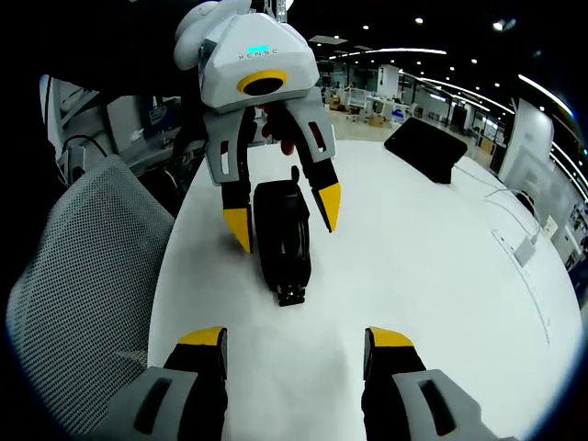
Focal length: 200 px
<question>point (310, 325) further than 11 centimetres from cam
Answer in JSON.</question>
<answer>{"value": true}</answer>
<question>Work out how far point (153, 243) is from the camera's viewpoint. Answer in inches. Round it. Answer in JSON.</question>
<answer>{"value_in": 9}</answer>
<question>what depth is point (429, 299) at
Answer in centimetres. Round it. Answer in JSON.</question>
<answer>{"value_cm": 17}</answer>
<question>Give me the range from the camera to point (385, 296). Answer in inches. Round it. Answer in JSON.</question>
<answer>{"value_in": 7}</answer>
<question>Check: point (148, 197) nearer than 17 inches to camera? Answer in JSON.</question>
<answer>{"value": true}</answer>
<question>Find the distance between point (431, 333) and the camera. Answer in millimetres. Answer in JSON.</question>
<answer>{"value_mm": 142}</answer>
